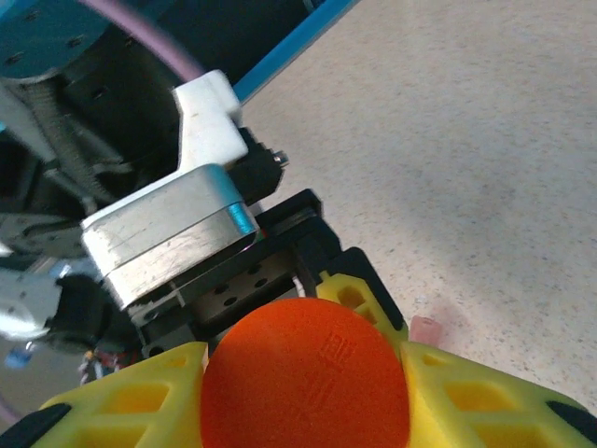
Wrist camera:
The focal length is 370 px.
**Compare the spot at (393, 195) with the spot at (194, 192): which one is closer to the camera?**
The spot at (194, 192).

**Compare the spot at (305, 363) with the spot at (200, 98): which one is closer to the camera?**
The spot at (305, 363).

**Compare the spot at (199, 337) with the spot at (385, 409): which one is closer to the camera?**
The spot at (385, 409).

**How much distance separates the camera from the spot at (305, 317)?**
Approximately 0.09 m.

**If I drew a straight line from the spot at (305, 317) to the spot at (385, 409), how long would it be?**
Approximately 0.03 m.

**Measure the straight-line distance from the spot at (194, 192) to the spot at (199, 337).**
Approximately 0.08 m.

